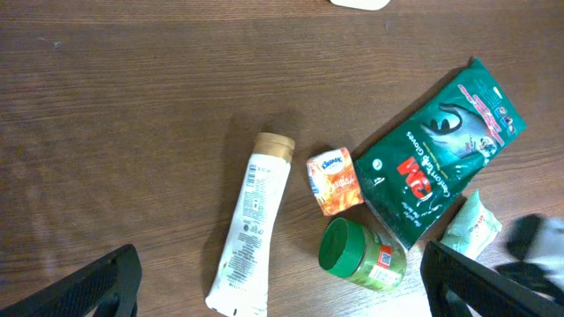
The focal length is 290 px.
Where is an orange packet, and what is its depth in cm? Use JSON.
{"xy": [333, 181], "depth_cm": 35.3}
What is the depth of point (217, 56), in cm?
36.1
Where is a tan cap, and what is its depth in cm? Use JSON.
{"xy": [273, 144], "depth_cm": 32.2}
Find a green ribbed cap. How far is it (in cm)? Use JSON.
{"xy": [344, 243], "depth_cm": 31.6}
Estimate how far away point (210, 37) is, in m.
0.361
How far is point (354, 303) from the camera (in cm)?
37.6
